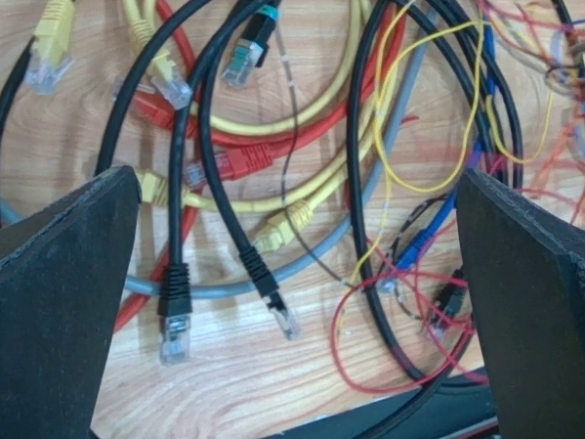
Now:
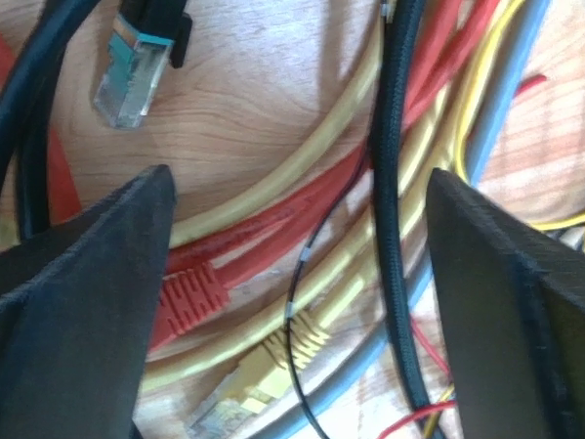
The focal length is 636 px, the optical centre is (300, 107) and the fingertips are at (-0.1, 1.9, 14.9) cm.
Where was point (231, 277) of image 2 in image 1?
[277, 158]
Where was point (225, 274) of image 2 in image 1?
[275, 153]
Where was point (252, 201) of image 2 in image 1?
[287, 127]
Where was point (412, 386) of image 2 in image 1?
[362, 254]
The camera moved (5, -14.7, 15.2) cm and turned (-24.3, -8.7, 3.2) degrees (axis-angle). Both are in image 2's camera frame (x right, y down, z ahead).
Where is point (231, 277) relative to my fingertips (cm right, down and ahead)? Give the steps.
Match in image 1: (277, 158)
Lens distortion: small
Without the rotation = (277, 158) rotated by (24.3, 8.7, -3.2) degrees = (372, -123)
Shift in y = -123 - 277 = -400 px
Pixels from centre = -123 - 107 = -230 px
Depth = (focal length * move down - pixels from centre * move ahead) / shift = (636 * (-14.7) - (-230) * 15.2) / (-400) = (-9349.2 - (-3496)) / (-400) = -5853.2 / (-400) = 14.6 cm
Right of the camera = (x - centre x) * depth / focal length = (231 - 300) * 14.6 / 636 = -1.6 cm
Down from the camera = (y - centre y) * depth / focal length = (277 - 107) * 14.6 / 636 = 3.9 cm
Offset = (right, down, depth) - fingertips = (-1.6, 3.9, 14.6) - (-0.1, 1.9, 14.9) = (-1.5, 2.0, -0.3) cm
Would the fingertips close on that exact spot? maybe
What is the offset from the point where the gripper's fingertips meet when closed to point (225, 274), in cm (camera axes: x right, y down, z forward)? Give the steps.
Match in image 1: (275, 153)
Lens distortion: small
Without the rotation = (275, 153) rotated by (24.3, 8.7, -3.2) degrees = (370, -129)
Shift in y = -129 - 274 = -403 px
Pixels from centre = -129 - 107 = -236 px
Depth = (focal length * move down - pixels from centre * move ahead) / shift = (636 * (-14.7) - (-236) * 15.2) / (-403) = (-9349.2 - (-3587.2)) / (-403) = -5762 / (-403) = 14.3 cm
Right of the camera = (x - centre x) * depth / focal length = (225 - 300) * 14.3 / 636 = -1.7 cm
Down from the camera = (y - centre y) * depth / focal length = (274 - 107) * 14.3 / 636 = 3.8 cm
Offset = (right, down, depth) - fingertips = (-1.7, 3.8, 14.3) - (-0.1, 1.9, 14.9) = (-1.6, 1.9, -0.6) cm
Would the fingertips close on that exact spot? yes
